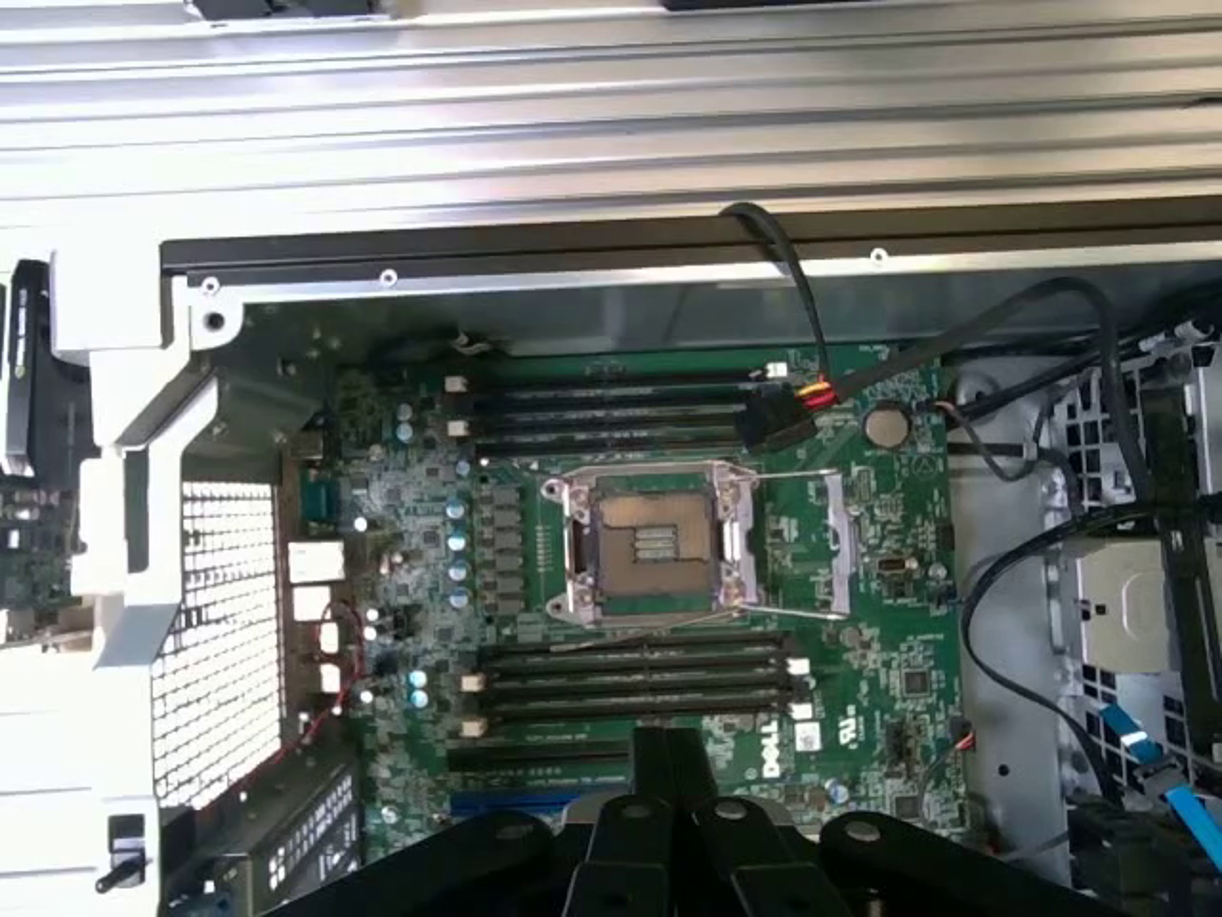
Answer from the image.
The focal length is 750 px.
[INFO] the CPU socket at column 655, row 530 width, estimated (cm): 8.6
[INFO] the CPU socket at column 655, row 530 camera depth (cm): 35.8
